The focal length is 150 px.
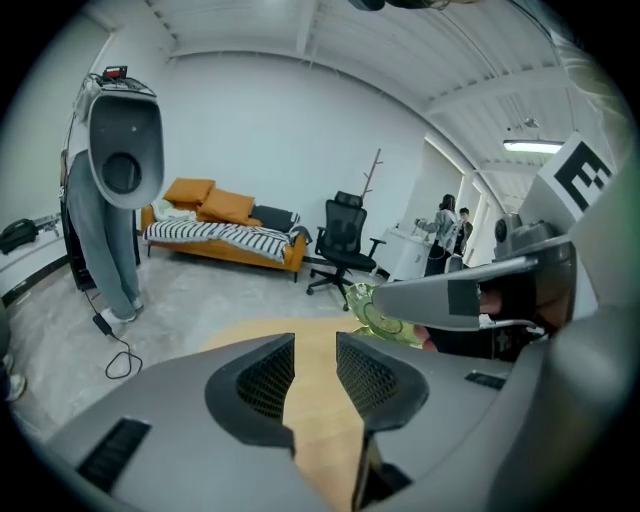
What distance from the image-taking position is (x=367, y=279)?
2.19 meters

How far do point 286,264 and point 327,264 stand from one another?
0.95 m

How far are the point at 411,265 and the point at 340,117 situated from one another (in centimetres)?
228.9

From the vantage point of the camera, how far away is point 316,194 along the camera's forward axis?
189.7cm

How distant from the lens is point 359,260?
1381 millimetres

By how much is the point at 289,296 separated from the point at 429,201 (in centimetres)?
280.1

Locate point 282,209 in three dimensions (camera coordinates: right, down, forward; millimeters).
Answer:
(-476, -632, 1866)

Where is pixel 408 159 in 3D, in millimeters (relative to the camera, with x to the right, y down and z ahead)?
(1399, -1570, 1951)

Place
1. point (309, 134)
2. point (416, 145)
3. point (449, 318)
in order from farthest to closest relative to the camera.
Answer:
point (416, 145) > point (309, 134) > point (449, 318)

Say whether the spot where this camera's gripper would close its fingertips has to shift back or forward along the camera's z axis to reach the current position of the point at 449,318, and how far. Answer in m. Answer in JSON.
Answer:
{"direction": "back", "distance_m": 0.046}

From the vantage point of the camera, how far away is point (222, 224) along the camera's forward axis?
4.733ft

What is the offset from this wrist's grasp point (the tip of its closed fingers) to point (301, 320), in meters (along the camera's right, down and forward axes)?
(-0.067, 0.149, 0.366)

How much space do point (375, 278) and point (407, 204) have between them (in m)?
1.32

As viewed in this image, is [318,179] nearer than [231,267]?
No

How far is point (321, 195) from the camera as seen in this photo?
6.282 ft

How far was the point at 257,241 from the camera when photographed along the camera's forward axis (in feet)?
4.43

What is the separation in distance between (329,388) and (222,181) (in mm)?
2167

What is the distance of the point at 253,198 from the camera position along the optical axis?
1704 mm

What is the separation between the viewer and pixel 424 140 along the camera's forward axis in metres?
1.88

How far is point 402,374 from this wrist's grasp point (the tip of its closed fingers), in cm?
6.0

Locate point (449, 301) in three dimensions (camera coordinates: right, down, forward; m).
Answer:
(0.069, 0.023, 0.065)

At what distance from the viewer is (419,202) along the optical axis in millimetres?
2253

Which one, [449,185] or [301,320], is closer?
[301,320]

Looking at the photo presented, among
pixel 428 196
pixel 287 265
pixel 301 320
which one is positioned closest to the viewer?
pixel 301 320

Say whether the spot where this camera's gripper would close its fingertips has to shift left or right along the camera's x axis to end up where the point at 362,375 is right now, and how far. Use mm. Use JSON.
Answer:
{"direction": "right", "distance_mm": 18}

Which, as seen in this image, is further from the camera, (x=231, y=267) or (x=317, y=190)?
(x=317, y=190)

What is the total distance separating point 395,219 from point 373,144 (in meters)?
1.17
